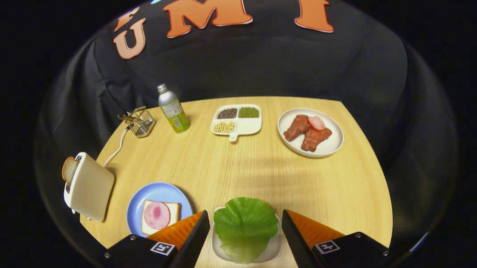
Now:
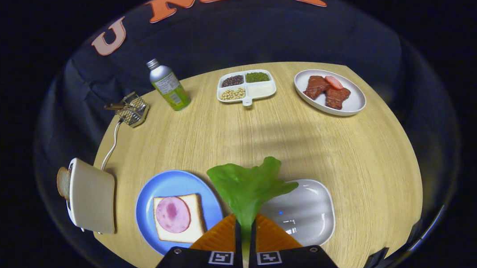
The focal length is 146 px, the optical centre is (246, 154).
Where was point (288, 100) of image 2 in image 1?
[269, 139]
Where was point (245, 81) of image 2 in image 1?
[237, 116]
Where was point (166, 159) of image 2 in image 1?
[161, 172]
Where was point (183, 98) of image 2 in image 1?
[183, 123]
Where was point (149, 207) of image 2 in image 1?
[140, 207]
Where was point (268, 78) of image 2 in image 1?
[258, 115]
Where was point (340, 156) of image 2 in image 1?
[300, 192]
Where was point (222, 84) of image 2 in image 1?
[218, 115]
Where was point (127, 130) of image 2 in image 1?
[133, 139]
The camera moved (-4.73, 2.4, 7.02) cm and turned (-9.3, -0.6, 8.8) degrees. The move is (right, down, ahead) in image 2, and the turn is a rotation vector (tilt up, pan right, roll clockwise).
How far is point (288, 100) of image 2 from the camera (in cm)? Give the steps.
Same point in image 1: (269, 139)
Lens distortion: too large to triangulate
Depth ≈ 32.3 cm
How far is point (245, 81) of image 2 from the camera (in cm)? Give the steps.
Same point in image 1: (237, 116)
Lens distortion: too large to triangulate
Depth ≈ 37.2 cm
